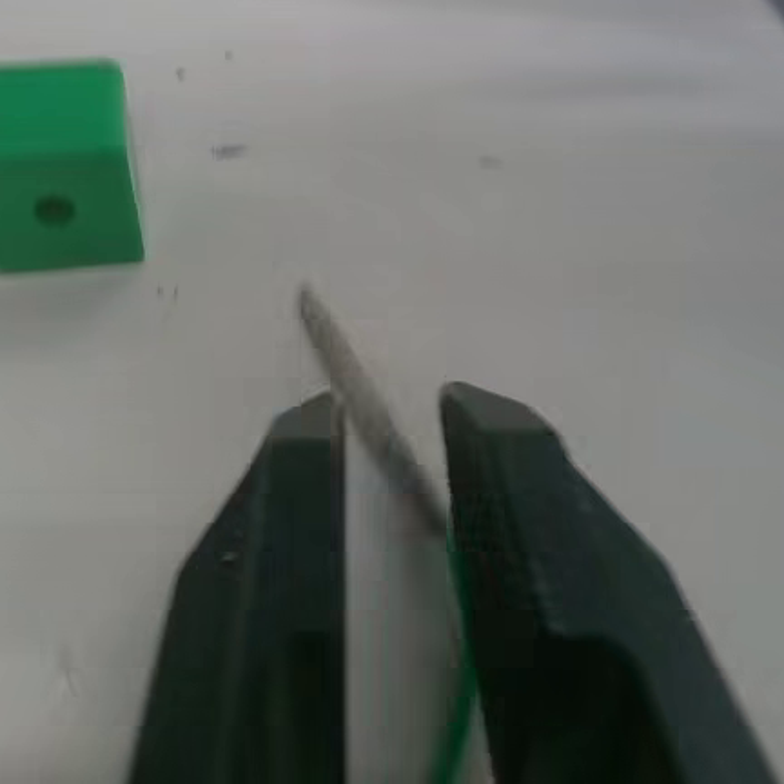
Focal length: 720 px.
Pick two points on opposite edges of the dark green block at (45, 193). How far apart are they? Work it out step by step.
Real span ≈ 3.9 cm
Edge pixels: (33, 63), (53, 269)
Span in pixels = √((53 − 33)² + (269 − 63)²) = 207 px
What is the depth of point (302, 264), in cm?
14.7
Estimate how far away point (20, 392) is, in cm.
12.3
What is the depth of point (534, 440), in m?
0.080
